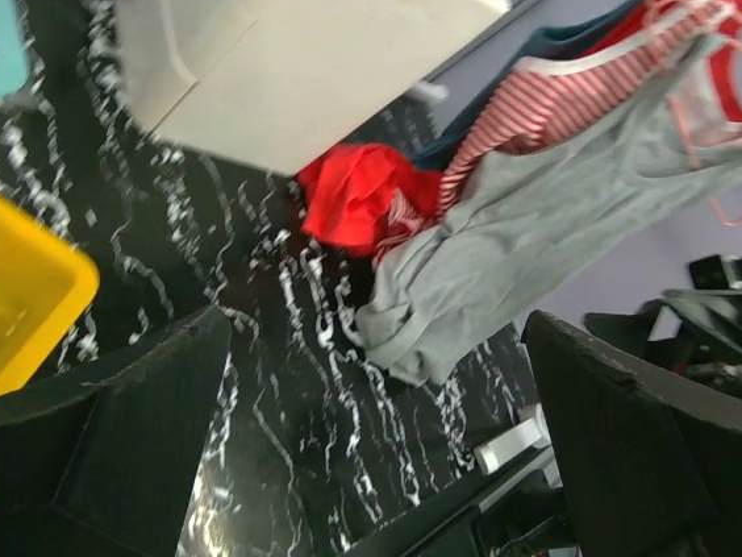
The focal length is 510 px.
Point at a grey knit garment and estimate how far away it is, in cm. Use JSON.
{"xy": [537, 215], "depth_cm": 59.1}
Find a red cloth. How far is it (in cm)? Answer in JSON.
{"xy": [350, 185], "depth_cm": 55.8}
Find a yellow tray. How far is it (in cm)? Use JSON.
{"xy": [29, 283], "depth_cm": 29.6}
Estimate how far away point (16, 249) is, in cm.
28.1
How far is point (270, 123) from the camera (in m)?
0.47
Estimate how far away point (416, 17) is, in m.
0.40
